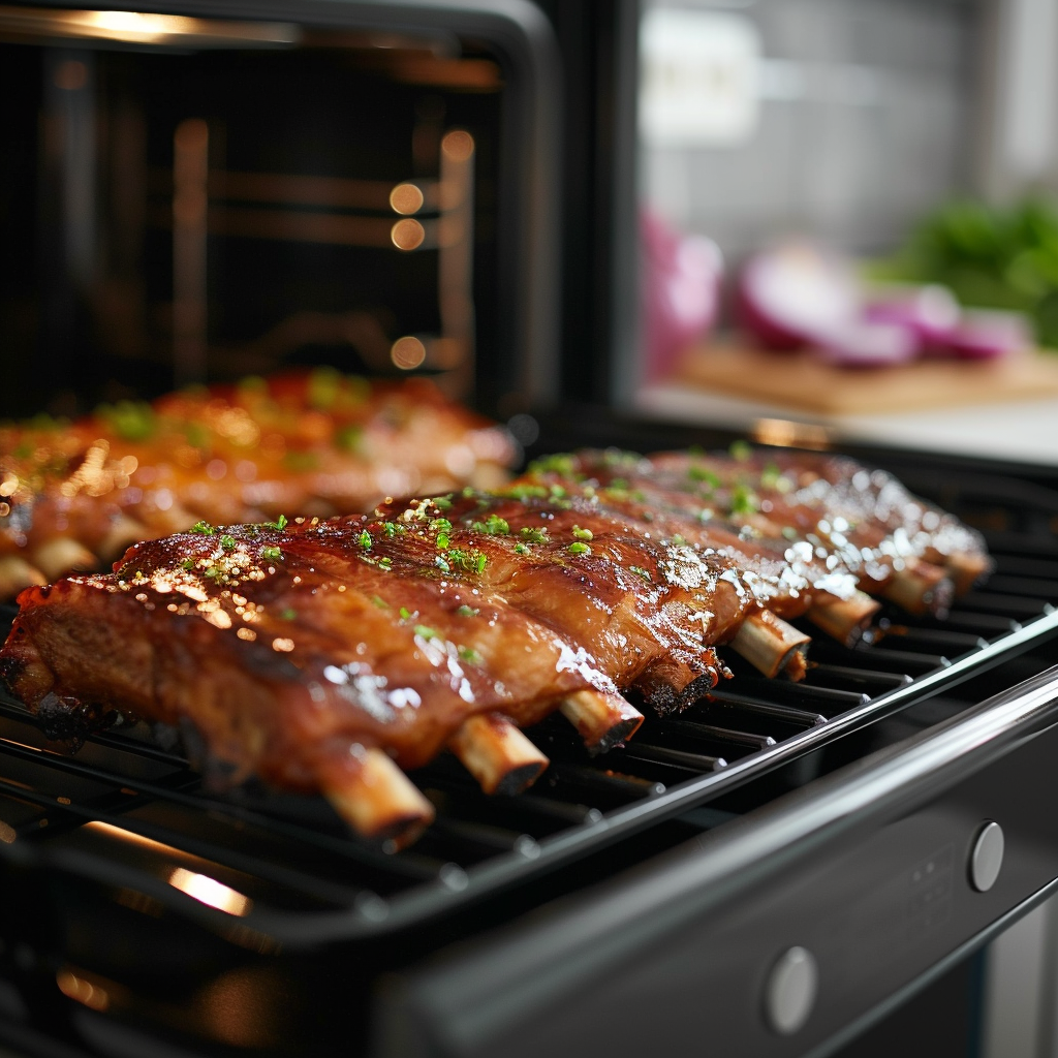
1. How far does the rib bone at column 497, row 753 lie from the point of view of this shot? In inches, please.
About 23.1 inches.
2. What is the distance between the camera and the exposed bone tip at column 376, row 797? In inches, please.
About 21.6 inches.
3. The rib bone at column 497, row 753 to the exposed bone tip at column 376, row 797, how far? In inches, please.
About 1.9 inches.
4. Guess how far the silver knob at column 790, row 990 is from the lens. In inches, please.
About 21.5 inches.
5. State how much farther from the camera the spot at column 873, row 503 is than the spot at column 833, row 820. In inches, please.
About 10.4 inches.
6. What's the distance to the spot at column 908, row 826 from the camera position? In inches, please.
About 23.3 inches.
